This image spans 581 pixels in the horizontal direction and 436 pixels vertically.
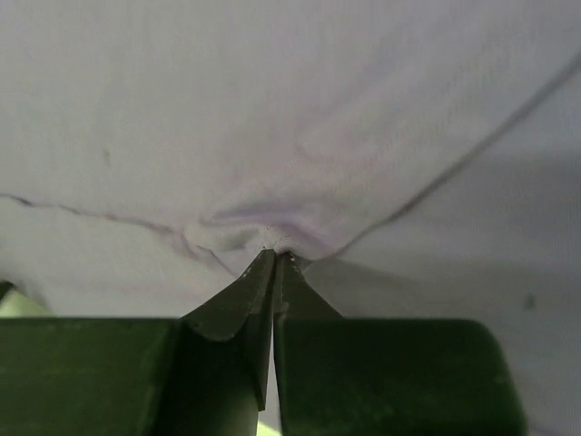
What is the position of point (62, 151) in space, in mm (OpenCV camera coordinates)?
(-172, -54, 264)

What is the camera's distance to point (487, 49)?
9.9cm

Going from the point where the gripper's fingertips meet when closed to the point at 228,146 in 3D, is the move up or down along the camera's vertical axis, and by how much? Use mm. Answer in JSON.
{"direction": "up", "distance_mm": 52}

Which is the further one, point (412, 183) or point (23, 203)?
point (23, 203)

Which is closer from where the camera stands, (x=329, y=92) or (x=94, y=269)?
(x=329, y=92)

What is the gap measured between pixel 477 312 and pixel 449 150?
2.21 inches

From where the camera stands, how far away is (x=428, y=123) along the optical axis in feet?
0.365

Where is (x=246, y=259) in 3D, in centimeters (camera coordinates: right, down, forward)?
(-2.1, 1.7, 17.1)

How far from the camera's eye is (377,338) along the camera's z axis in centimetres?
3.4

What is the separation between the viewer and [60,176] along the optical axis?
27.4 cm

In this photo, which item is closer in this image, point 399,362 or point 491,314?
point 399,362

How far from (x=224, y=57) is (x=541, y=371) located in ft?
0.551

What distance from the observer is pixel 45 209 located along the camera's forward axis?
30.0 cm

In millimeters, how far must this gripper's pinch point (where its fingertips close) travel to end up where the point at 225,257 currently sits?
40

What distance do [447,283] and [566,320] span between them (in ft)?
0.113

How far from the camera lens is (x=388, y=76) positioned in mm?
115

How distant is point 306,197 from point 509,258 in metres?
0.073

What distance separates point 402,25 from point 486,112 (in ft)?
0.123

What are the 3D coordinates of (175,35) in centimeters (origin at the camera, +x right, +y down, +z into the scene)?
(-5.6, -9.1, 17.0)

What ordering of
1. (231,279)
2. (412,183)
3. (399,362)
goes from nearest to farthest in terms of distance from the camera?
(399,362) → (412,183) → (231,279)

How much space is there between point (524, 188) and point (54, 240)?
1.110 feet

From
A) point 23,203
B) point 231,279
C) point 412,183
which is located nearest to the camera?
point 412,183

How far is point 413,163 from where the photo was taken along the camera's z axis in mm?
116

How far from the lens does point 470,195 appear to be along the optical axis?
0.112 m

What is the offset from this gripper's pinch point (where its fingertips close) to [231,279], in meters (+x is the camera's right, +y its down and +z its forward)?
(-0.025, 0.012, 0.035)

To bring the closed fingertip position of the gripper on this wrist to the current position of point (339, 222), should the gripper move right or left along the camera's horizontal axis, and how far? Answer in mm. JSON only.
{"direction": "right", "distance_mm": 25}

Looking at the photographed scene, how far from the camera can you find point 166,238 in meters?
0.207
